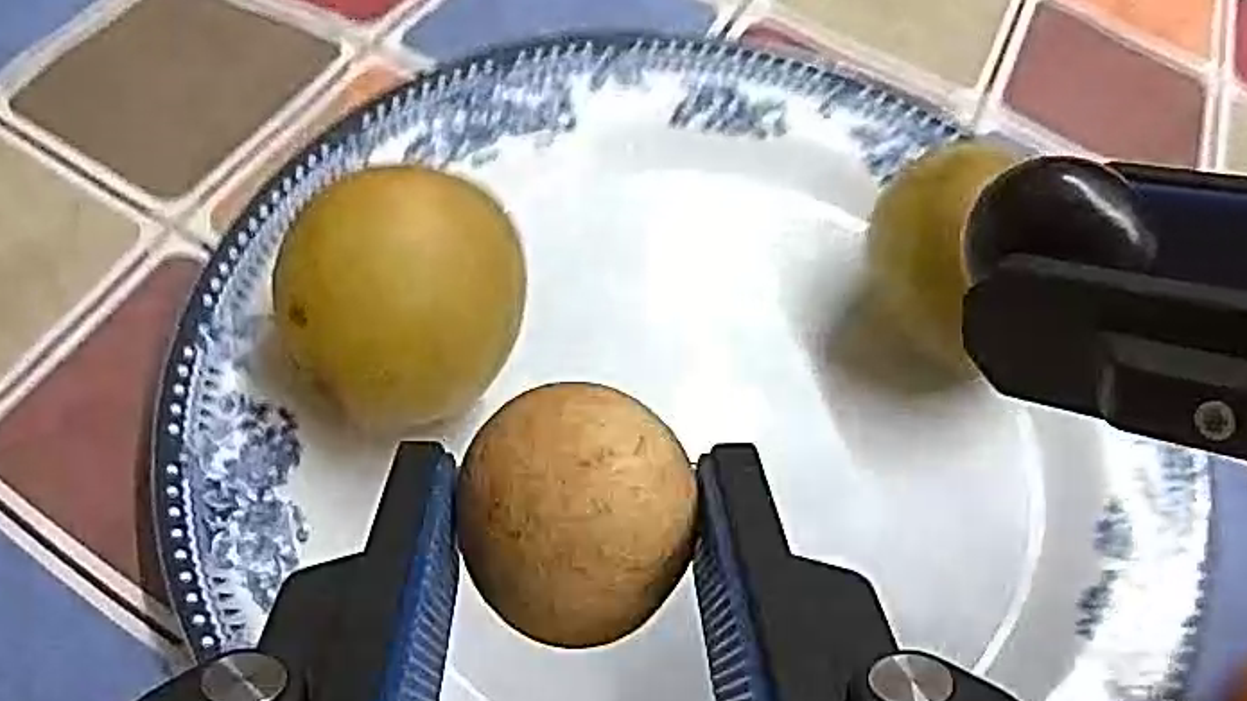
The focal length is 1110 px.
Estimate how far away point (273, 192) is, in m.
0.23
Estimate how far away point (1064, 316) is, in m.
0.12
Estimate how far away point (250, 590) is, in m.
0.18
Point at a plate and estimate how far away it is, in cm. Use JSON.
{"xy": [1125, 538], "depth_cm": 19.9}
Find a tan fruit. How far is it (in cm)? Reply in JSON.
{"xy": [576, 515], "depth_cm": 10.2}
